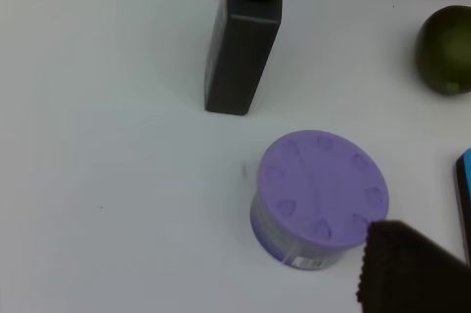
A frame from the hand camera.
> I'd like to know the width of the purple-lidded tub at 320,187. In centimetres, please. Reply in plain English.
To grasp the purple-lidded tub at 320,187, the gripper must open about 8.5 cm.
